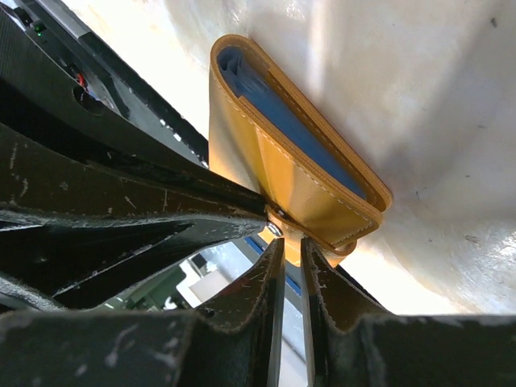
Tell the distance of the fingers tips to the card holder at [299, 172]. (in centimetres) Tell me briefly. 4.8 centimetres away.
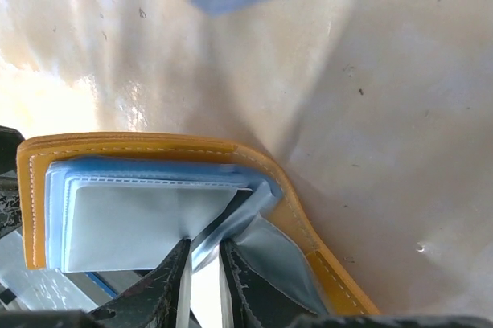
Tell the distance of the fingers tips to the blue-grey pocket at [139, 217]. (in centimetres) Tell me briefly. 4.0 centimetres away.
